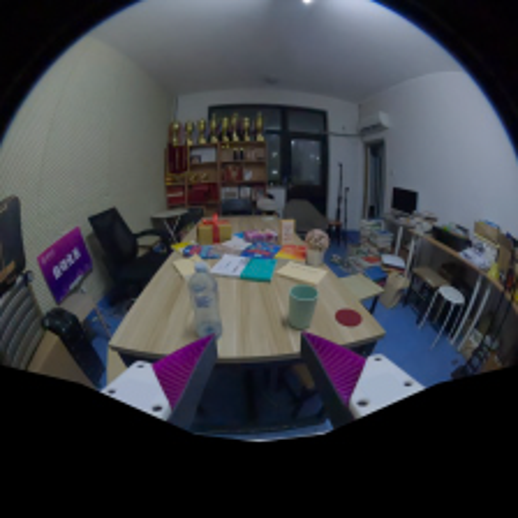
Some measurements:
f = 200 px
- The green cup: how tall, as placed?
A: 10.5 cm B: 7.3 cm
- A
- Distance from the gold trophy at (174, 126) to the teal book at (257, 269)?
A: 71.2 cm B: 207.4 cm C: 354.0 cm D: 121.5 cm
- C
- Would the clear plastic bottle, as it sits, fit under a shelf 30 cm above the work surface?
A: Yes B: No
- A
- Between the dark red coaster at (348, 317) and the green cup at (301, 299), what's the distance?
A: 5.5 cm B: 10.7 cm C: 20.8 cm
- C
